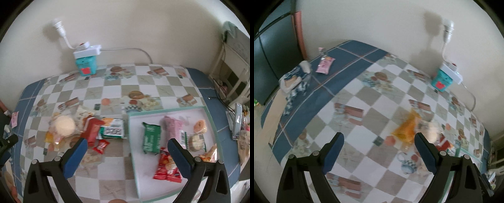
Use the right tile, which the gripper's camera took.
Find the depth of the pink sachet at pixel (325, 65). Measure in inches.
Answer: 11.8 in
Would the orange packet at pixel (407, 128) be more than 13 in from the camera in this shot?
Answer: nope
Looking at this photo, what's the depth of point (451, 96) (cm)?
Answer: 38.1 cm
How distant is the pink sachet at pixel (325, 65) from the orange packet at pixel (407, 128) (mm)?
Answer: 353 mm
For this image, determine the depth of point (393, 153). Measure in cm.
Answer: 22.6 cm
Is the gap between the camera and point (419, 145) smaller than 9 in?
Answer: yep
